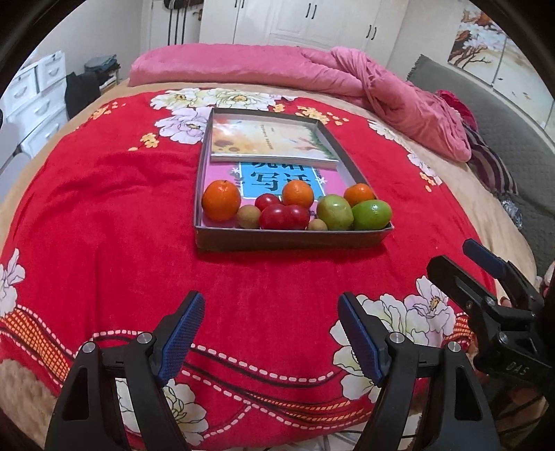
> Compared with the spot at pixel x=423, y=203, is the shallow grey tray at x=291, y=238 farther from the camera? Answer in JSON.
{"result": false}
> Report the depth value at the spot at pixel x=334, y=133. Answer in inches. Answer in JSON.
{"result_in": 16.4}
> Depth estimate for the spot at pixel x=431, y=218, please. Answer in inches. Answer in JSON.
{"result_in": 12.3}
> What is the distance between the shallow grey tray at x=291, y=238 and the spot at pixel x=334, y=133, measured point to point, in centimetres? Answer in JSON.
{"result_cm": 33.1}
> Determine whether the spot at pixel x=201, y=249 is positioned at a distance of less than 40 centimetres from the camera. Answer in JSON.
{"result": true}
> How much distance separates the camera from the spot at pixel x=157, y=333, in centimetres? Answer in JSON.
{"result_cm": 7.2}
